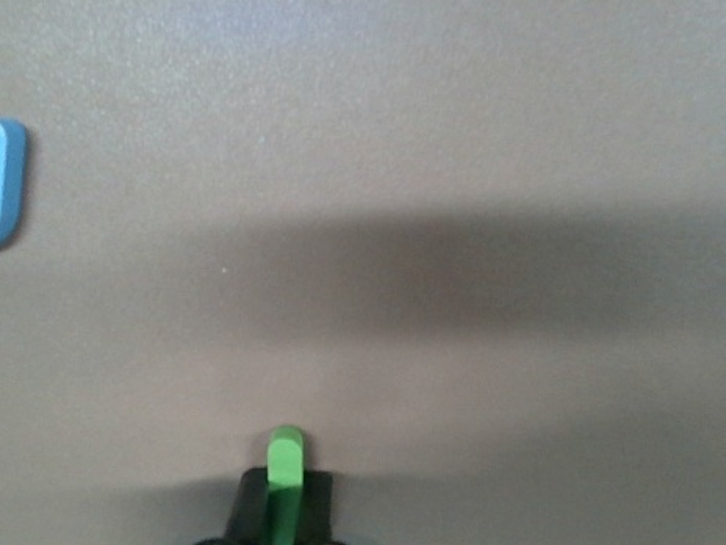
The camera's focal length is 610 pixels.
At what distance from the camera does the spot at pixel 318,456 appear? Maybe 15.5 centimeters.
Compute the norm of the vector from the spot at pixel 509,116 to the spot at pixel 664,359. Straight line: 6.9 centimeters.
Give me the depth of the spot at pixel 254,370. I'd estimate 15.1 centimeters.
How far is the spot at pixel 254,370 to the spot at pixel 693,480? It comes to 11.4 centimeters.
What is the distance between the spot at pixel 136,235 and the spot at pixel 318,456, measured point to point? Somewhere around 7.2 centimeters.
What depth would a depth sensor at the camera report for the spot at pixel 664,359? It's roughly 14.9 centimeters from the lens.
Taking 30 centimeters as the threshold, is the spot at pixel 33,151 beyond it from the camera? No
